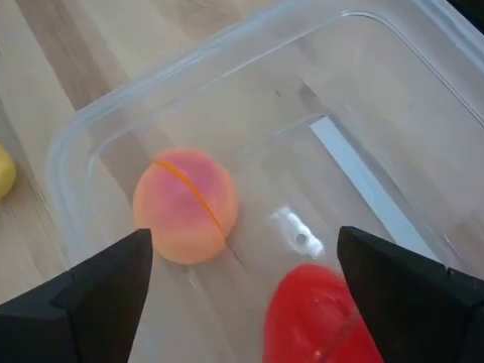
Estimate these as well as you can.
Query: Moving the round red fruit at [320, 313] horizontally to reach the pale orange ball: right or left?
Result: left
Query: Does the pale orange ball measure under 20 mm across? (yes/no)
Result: no
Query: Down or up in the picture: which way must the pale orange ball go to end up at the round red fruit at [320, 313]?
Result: down
